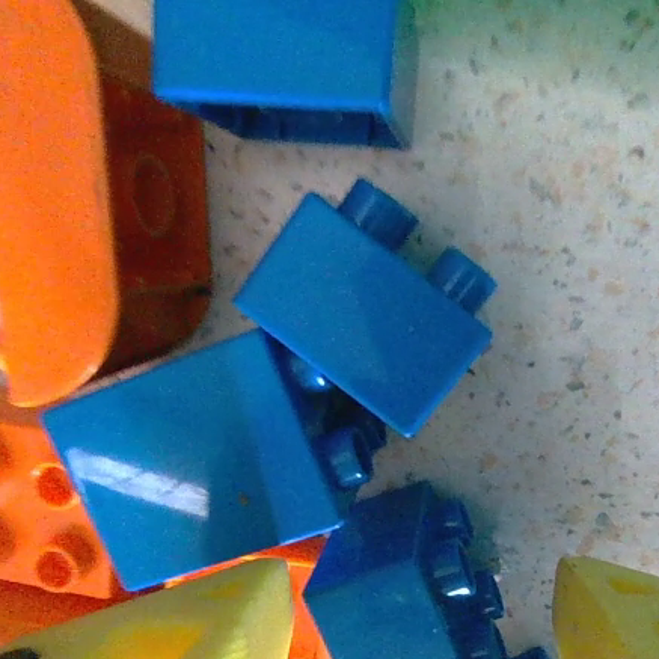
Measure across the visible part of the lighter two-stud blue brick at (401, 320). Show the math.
Real span ≈ 3.1 cm
Endpoints: (283, 229), (466, 371)
Span in the image = √((466 - 283)² + (371 - 229)²) = 232 px
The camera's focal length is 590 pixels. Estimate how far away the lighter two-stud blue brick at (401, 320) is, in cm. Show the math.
Depth = focal length × real span / span in the image = 590 × 3.1 / 232 = 7.9 cm
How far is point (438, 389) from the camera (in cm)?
8.1
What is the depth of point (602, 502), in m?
0.115
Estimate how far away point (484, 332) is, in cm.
7.9
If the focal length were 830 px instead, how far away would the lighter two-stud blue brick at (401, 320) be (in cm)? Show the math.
Depth = focal length × real span / span in the image = 830 × 3.1 / 232 = 11.1 cm
